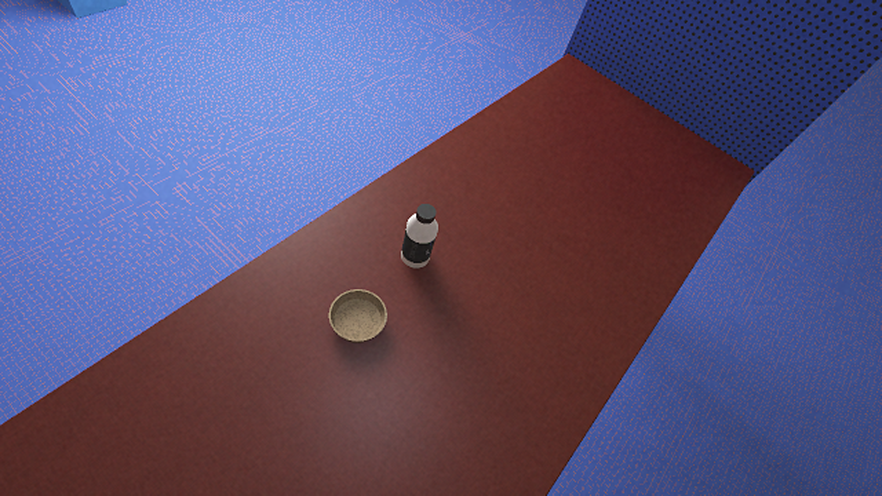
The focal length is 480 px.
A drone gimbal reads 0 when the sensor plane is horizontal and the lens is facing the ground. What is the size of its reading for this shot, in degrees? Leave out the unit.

36

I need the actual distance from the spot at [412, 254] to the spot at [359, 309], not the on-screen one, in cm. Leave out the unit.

12.6

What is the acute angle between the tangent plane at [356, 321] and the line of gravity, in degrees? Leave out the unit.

90

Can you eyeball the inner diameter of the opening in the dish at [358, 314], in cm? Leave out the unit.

8.2

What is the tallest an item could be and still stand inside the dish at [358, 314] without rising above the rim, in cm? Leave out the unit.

1.8

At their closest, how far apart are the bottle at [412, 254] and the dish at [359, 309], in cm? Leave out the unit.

9.1

